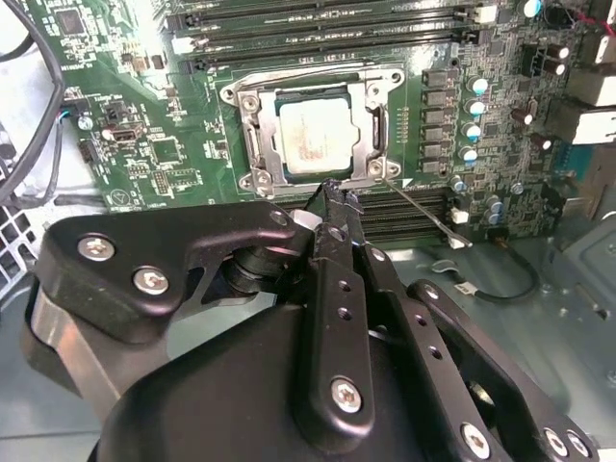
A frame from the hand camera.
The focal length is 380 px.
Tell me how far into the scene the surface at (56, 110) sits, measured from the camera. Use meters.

Depth: 0.195 m.

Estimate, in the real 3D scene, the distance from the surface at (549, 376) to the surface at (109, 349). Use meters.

Straight line: 0.200 m.

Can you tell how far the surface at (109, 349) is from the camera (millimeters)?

65 mm.

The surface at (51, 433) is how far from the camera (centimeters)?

Around 18.2 cm.

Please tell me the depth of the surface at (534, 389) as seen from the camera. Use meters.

I'd say 0.090 m.

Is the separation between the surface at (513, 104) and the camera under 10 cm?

no

